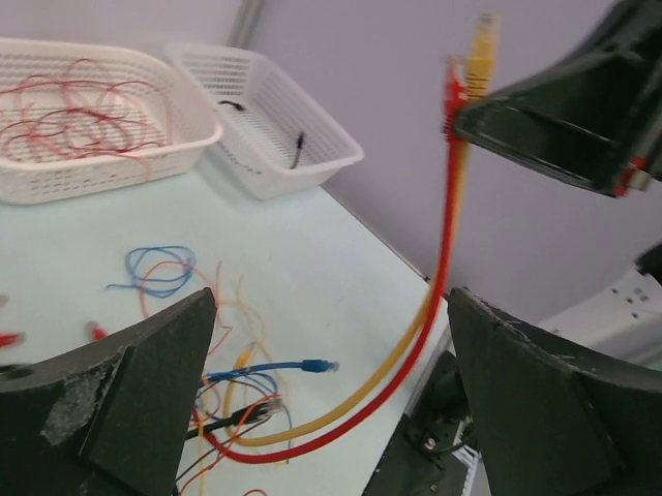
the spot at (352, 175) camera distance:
0.892 metres
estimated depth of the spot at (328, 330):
0.606 metres
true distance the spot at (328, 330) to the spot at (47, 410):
0.552 metres
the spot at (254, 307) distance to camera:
0.565 metres
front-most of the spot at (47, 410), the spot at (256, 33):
the spot at (47, 410)
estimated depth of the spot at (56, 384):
0.066 metres
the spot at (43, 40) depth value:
0.575 metres
